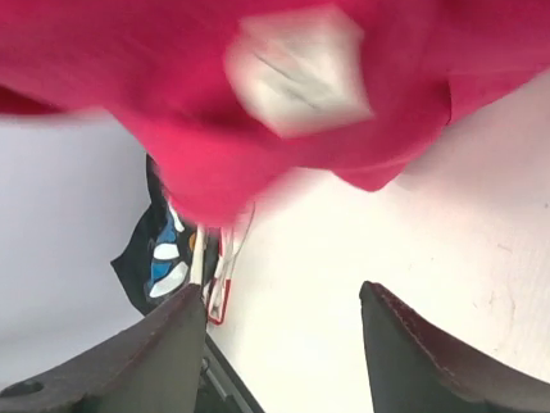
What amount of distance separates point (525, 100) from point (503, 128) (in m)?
0.02

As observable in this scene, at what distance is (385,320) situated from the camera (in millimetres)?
112

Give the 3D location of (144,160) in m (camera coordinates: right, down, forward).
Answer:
(-0.223, -0.077, 0.867)

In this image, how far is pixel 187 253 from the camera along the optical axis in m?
0.66

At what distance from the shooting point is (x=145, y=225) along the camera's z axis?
77.7 cm

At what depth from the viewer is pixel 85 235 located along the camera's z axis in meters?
0.85

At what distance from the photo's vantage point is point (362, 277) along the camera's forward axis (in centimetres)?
43.1

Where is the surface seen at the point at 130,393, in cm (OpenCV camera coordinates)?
(-2.2, 2.9, 7.6)

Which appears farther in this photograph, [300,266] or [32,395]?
[300,266]

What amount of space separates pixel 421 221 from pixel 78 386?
33.5 centimetres

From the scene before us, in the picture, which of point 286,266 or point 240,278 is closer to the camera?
point 286,266

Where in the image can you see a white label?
[298,67]

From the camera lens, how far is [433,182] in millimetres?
372

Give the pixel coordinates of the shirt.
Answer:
(133, 35)

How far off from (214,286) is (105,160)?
321 millimetres

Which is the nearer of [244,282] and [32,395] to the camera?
[32,395]

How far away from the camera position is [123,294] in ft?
2.98

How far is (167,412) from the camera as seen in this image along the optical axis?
0.321ft

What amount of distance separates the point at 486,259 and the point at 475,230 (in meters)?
0.02
